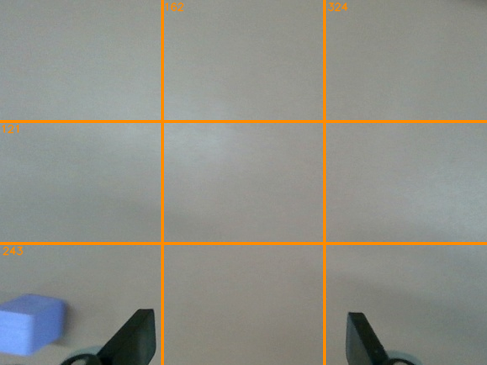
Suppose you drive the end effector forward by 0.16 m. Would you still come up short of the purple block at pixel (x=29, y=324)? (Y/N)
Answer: Y
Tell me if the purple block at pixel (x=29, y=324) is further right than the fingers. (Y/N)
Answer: N
